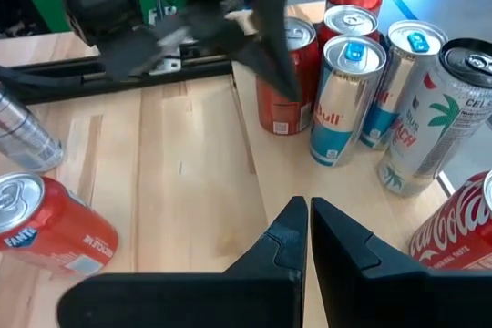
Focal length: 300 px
If the goal is to get the red cola can at (x=349, y=19) farther from the photo's vertical midline, should I tap its left or right side?

Left.

If I flick the blue can at (x=355, y=56) sideways toward whichever left-or-right border of the image is closest, does it go right or left?

Right.

